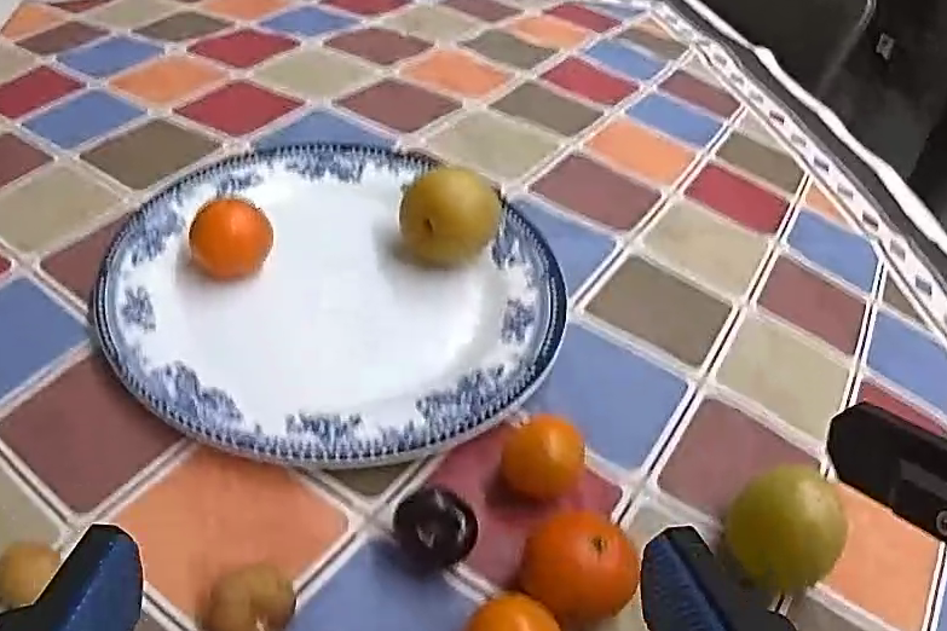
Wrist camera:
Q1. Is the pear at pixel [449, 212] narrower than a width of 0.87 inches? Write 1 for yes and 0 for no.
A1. 0

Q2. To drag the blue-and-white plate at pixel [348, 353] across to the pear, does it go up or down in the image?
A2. up

